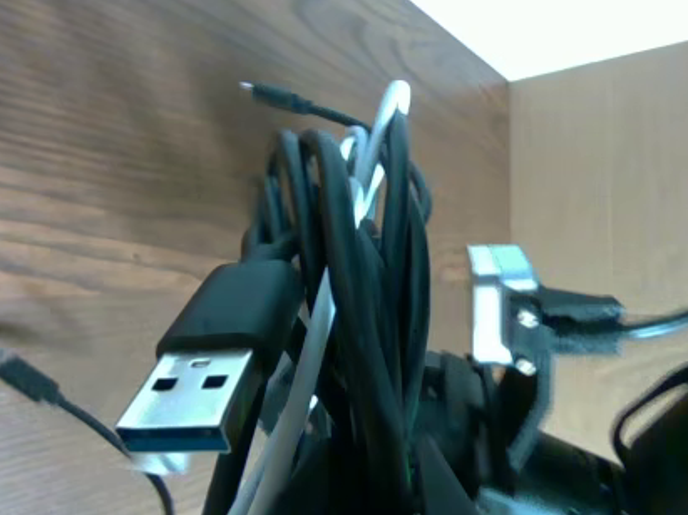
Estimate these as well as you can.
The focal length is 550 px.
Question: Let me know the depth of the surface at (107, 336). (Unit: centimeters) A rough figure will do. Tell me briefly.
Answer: Its depth is about 35 cm.

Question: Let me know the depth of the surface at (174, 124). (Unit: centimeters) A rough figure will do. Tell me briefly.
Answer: Its depth is about 40 cm.

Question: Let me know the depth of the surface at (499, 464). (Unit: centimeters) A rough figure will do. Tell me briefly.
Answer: Its depth is about 21 cm.

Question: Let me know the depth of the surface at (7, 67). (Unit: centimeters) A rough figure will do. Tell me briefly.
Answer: Its depth is about 31 cm.

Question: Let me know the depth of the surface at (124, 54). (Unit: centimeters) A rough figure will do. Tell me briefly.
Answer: Its depth is about 37 cm.

